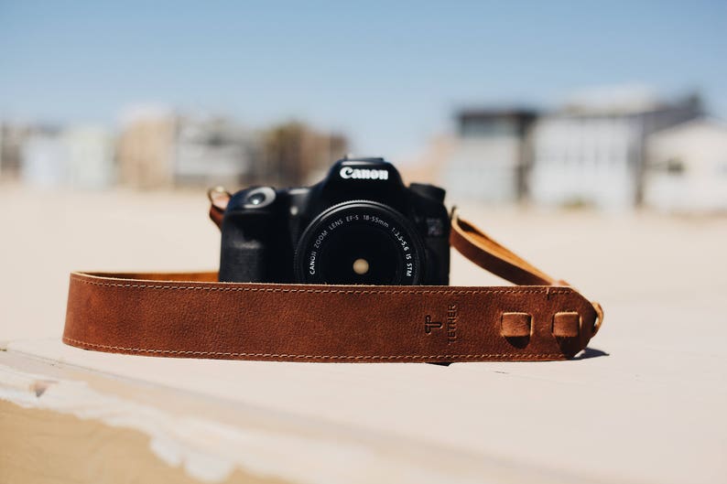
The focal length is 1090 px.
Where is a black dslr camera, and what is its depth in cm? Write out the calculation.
Position in the image: (339, 230)
Opposite edges: (223, 235), (449, 226)
Apparent size = √((449 - 223)² + (235 - 226)²) = 226 px
Actual size ≈ 13.1 cm
Distance = focal length × actual size / apparent size = 1090 × 13.1 / 226 = 63.2 cm
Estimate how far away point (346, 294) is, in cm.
58.4
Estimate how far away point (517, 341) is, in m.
0.601
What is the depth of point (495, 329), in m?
0.600
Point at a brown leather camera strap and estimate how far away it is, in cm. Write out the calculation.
Position in the image: (334, 316)
Opposite edges: (67, 316), (602, 316)
Apparent size = 602 - 67 = 535 px
Actual size ≈ 29.0 cm
Distance = focal length × actual size / apparent size = 1090 × 29.0 / 535 = 59.1 cm
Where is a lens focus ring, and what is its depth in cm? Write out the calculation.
Position in the image: (360, 247)
Opposite edges: (298, 247), (423, 248)
Apparent size = √((423 - 298)² + (248 - 247)²) = 125 px
Actual size ≈ 7.1 cm
Distance = focal length × actual size / apparent size = 1090 × 7.1 / 125 = 61.9 cm
